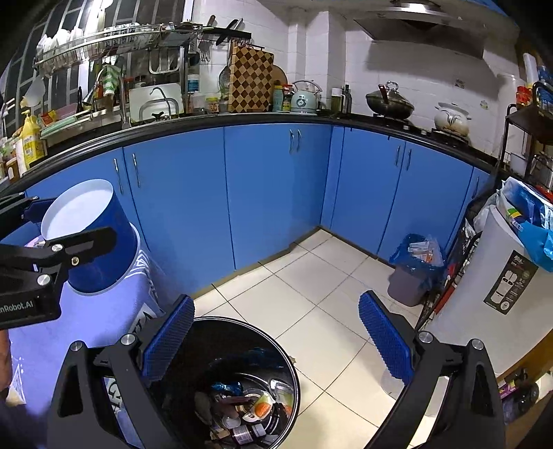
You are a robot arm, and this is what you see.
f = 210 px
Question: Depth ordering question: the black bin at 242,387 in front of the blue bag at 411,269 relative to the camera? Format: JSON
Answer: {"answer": true}

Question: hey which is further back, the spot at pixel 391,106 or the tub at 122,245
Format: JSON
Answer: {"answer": "spot at pixel 391,106"}

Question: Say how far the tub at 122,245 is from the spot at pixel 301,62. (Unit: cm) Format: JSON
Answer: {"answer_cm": 177}

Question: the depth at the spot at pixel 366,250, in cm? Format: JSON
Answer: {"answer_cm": 125}

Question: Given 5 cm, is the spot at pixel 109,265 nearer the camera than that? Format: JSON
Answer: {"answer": false}

